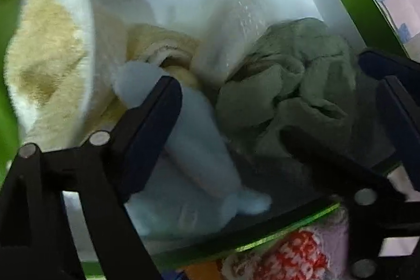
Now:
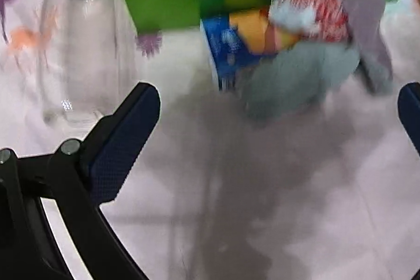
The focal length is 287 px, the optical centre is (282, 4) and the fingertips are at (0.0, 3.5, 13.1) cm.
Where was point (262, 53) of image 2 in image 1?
out of view
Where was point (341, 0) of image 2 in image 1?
[318, 238]
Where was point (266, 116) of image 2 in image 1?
out of view
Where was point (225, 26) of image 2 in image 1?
[174, 279]
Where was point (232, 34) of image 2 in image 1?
out of view
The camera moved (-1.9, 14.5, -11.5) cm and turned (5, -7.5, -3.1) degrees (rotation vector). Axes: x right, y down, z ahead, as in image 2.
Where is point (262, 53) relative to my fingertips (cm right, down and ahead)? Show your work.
Match in image 1: out of view, so can't triangulate
Depth by eye: about 20.2 cm
Right of the camera = (x - centre x) * depth / focal length = (262 - 282) * 20.2 / 287 = -1.4 cm
Down from the camera = (y - centre y) * depth / focal length = (53 - 4) * 20.2 / 287 = 3.4 cm
Offset = (right, down, depth) - fingertips = (-1.4, 3.4, 20.2) - (0.0, 3.5, 13.1) = (-1.4, -0.1, 7.1) cm
Between the fingers? no
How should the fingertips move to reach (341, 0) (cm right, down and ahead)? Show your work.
Match in image 1: (318, 238)
Lens distortion: too large to triangulate
Depth by eye: about 21.8 cm
Right of the camera = (x - centre x) * depth / focal length = (341 - 282) * 21.8 / 287 = 4.5 cm
Down from the camera = (y - centre y) * depth / focal length = (0 - 4) * 21.8 / 287 = -0.3 cm
Offset = (right, down, depth) - fingertips = (4.5, -0.3, 21.8) - (0.0, 3.5, 13.1) = (4.5, -3.8, 8.7) cm
Between the fingers? no
